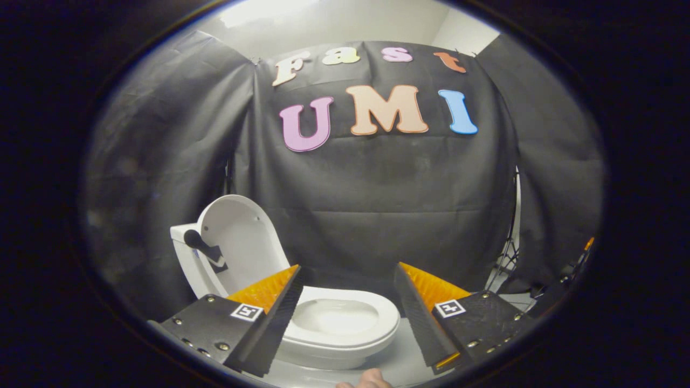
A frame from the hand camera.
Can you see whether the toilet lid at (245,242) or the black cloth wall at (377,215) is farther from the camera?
the black cloth wall
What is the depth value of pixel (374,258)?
76 centimetres
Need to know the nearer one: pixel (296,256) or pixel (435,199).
pixel (435,199)
